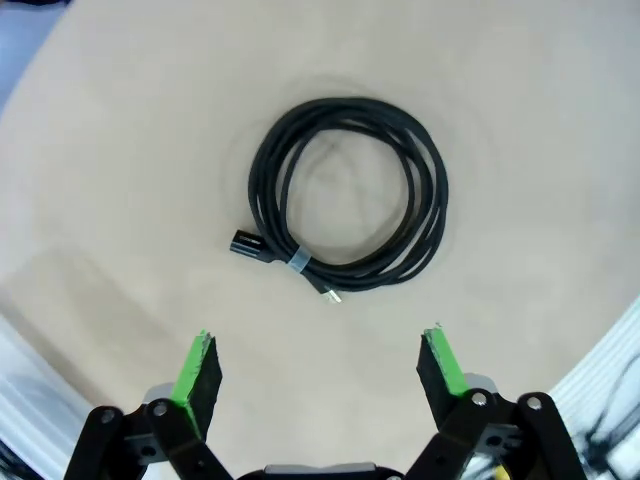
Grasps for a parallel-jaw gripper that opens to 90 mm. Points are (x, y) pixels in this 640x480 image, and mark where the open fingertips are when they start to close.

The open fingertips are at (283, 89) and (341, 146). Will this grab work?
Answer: Yes

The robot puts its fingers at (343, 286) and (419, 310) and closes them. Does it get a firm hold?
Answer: No

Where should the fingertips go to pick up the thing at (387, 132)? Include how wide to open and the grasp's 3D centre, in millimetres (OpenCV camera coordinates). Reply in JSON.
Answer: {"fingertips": [[290, 302], [310, 205]], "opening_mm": 76, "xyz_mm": [-13, 7, 260]}

